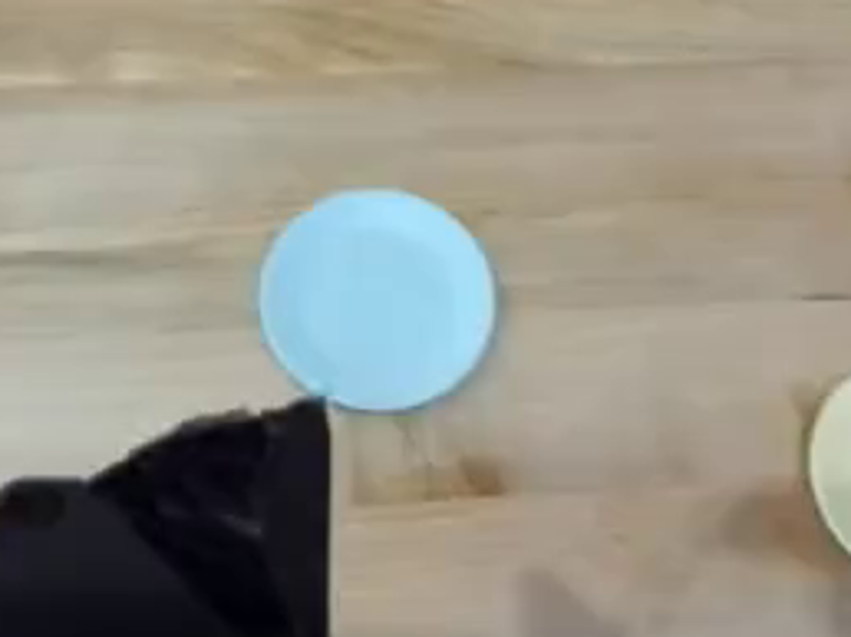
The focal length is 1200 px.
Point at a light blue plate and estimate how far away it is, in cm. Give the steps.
Pixel: (374, 275)
Edges: (295, 219), (458, 382)
Size in the image = √((458 − 295)² + (382 − 219)²) = 231 px
Real size ≈ 11.4 cm
Depth = focal length × real size / size in the image = 1200 × 11.4 / 231 = 59.2 cm
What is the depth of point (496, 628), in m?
0.55
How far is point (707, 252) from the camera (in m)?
0.61
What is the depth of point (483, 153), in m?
0.62
